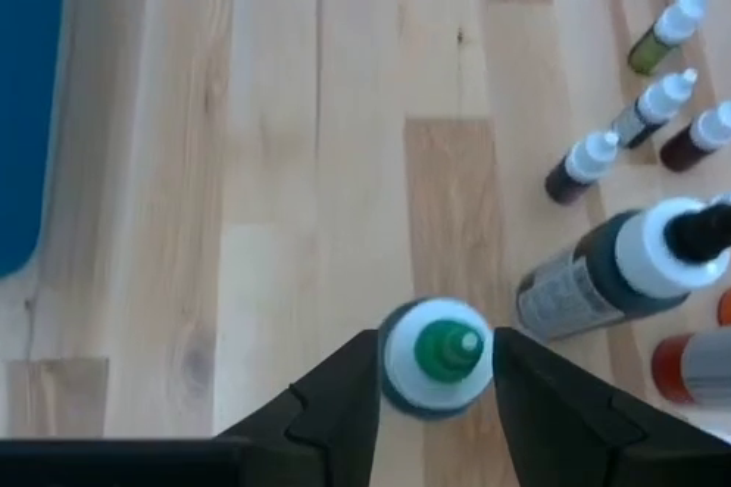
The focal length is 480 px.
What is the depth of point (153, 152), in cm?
22.5
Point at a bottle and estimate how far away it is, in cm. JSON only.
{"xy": [653, 255], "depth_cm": 13.2}
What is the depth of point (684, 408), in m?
0.216
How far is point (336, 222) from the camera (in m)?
0.225
